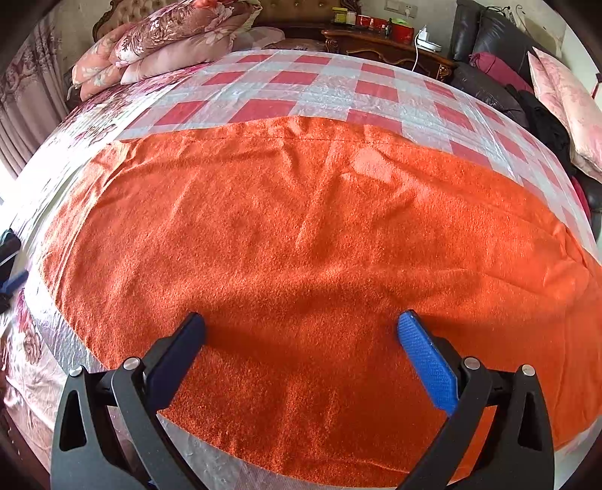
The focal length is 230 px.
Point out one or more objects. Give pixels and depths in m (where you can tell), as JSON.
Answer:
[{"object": "orange fleece cloth", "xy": [312, 233], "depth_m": 0.129}, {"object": "wooden nightstand", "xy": [386, 43]}, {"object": "pink pillow", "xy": [568, 101]}]

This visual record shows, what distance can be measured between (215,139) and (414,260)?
6.87 inches

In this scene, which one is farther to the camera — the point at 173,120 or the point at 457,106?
the point at 457,106

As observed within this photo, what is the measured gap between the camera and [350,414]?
8.6 cm

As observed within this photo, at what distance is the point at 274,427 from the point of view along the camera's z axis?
8.3 cm

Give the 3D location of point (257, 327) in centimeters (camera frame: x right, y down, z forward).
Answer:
(-2.2, 3.7, 10.7)

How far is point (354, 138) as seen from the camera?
6.19 inches

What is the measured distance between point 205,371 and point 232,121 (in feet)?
0.701

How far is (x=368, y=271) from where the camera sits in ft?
0.387

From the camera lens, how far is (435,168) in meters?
0.141

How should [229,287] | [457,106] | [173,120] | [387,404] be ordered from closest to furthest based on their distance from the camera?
[387,404] < [229,287] < [173,120] < [457,106]

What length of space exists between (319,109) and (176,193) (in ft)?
0.528

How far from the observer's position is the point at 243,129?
0.172 metres

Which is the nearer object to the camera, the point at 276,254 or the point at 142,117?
the point at 276,254

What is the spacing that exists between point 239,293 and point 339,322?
0.170 ft

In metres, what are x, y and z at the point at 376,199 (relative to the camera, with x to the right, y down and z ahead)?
(0.047, -0.033, 0.141)

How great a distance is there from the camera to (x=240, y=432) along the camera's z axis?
0.080 m

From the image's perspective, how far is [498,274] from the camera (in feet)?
0.374
